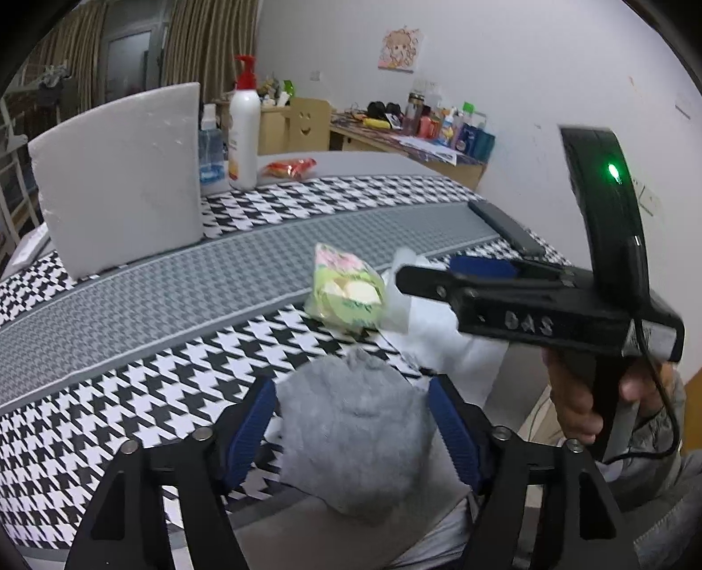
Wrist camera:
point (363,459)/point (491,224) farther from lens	point (491,224)
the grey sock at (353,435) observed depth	0.115 meters
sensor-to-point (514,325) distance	0.096 meters
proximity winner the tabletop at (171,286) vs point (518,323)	point (518,323)
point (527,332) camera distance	0.093 meters
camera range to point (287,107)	1.555 meters
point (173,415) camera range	0.122 meters
